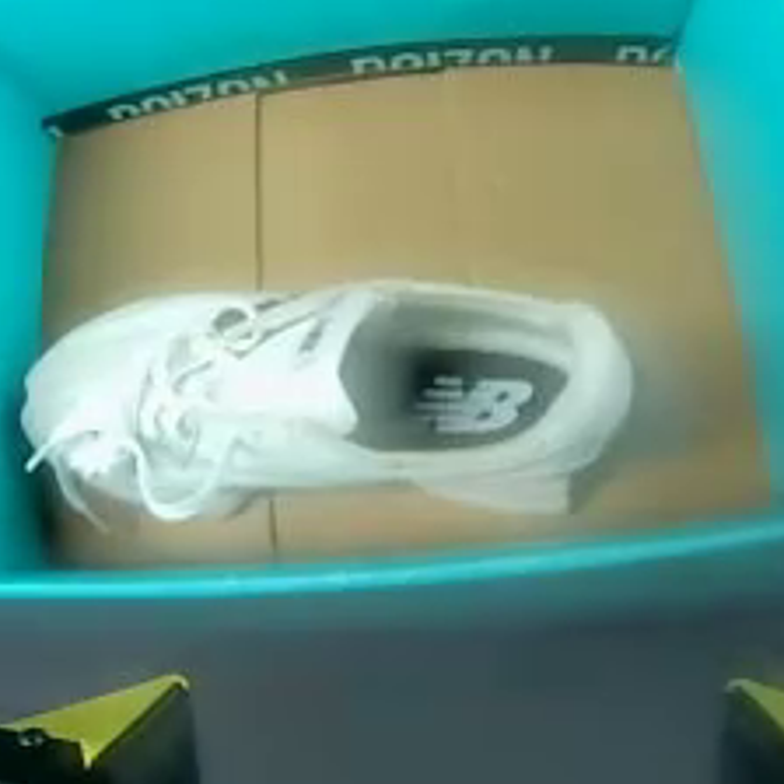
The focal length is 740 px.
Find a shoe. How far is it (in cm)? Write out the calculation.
Location: (183, 407)
Edges: (325, 293), (328, 485)
Size in the image = sqrt((328 - 325)**2 + (485 - 293)**2) = 192 px
True size ~ 7.1 cm
Depth = focal length * true size / size in the image = 740 * 7.1 / 192 = 27.4 cm
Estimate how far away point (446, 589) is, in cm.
36.0
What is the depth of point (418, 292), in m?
0.267
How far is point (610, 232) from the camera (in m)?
0.383
